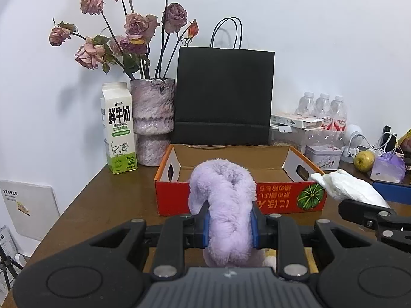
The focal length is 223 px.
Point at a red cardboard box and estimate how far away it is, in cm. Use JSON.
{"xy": [275, 197], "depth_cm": 39.3}
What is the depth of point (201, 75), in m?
0.545
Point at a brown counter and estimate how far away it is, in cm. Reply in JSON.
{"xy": [92, 191], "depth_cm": 43.6}
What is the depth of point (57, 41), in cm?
38.7
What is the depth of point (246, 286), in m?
0.053
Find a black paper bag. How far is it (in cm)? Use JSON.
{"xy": [225, 95], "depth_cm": 56.5}
